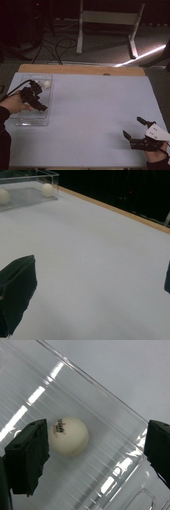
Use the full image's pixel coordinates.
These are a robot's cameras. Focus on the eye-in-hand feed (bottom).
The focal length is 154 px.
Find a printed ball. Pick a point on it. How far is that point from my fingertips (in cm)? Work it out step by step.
Where the fingertips would meet: pixel (96, 434), depth ≈ 11.2 cm
Printed ball: pixel (69, 436), depth ≈ 15.0 cm
Forward = object depth − fingertip depth = 15.0 − 11.2 = 3.8 cm
Right of the fingertips ≈ -2.3 cm
Down from the fingertips ≈ 0.5 cm
Total distance = √(forward² + right² + down²) = √(3.8² + (-2.3)² + 0.5²) = 4.5 cm
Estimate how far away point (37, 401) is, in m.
0.180
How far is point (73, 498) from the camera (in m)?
0.178
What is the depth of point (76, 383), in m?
0.182
